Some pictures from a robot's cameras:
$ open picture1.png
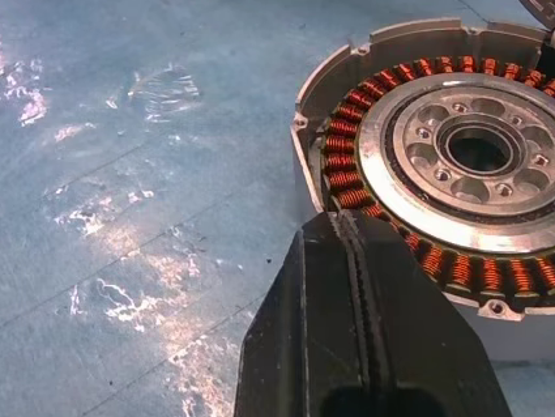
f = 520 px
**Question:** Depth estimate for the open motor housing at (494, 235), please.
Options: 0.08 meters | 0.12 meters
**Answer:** 0.12 meters

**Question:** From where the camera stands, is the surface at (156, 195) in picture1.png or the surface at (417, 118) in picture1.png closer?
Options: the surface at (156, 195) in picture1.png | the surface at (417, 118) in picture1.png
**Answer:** the surface at (417, 118) in picture1.png

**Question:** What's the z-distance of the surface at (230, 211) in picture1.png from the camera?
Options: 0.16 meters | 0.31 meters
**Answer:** 0.16 meters

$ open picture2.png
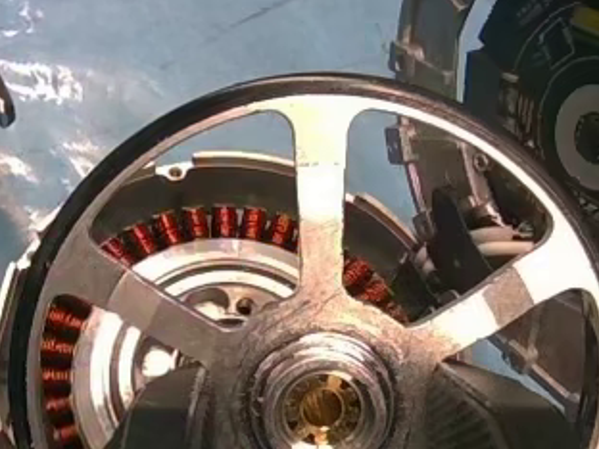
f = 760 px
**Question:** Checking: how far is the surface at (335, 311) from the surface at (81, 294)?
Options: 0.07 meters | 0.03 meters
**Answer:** 0.03 meters

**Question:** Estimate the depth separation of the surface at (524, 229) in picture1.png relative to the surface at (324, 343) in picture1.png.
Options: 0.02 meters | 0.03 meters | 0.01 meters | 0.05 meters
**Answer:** 0.05 meters

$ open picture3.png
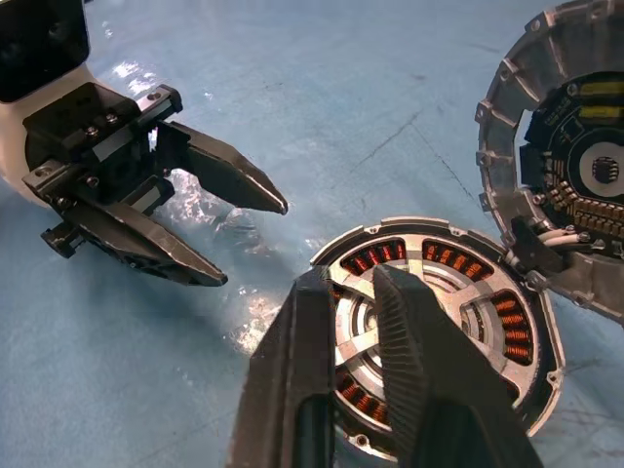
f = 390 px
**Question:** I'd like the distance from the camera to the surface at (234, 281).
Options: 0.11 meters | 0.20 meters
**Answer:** 0.20 meters

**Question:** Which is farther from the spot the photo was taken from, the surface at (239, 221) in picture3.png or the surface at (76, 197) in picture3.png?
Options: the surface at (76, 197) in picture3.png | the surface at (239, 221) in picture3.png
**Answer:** the surface at (239, 221) in picture3.png

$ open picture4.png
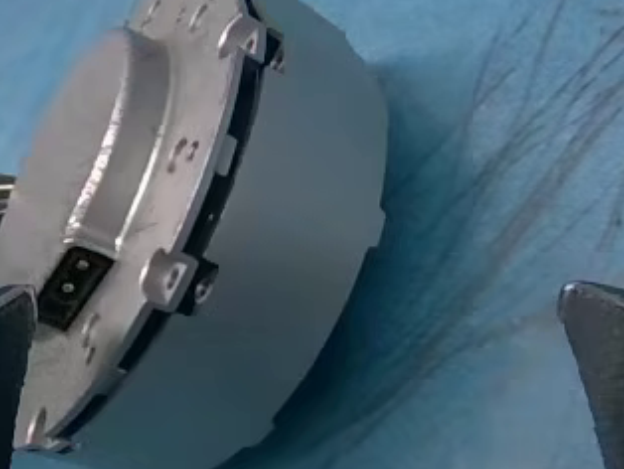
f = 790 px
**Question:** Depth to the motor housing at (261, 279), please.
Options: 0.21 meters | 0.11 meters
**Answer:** 0.11 meters

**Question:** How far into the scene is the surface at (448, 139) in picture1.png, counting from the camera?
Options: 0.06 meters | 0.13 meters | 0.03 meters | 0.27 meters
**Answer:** 0.13 meters

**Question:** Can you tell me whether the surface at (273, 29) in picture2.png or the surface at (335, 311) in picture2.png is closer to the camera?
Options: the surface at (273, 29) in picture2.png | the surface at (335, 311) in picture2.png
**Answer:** the surface at (335, 311) in picture2.png

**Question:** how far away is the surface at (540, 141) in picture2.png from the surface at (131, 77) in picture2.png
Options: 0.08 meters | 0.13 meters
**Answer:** 0.13 meters

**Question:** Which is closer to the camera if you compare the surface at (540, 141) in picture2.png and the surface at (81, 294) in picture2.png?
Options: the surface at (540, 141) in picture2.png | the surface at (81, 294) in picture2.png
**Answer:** the surface at (81, 294) in picture2.png

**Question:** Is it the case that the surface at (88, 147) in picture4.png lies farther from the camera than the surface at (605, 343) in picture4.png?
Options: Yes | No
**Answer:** Yes

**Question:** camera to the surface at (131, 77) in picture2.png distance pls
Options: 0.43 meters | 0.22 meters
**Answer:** 0.22 meters

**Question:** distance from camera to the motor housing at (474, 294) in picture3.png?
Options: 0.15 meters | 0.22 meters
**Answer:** 0.15 meters

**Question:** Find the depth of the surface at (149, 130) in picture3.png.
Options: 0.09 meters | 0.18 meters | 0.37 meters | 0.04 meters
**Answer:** 0.18 meters

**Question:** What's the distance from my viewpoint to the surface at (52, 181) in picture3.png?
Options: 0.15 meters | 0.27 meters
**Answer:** 0.15 meters

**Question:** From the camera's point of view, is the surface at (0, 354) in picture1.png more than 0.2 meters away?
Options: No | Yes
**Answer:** No

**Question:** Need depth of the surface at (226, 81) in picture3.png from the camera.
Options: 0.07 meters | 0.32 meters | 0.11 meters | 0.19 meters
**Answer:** 0.32 meters

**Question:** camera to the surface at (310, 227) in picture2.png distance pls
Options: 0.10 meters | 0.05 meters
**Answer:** 0.10 meters

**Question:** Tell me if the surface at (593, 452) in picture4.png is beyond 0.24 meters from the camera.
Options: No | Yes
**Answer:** No

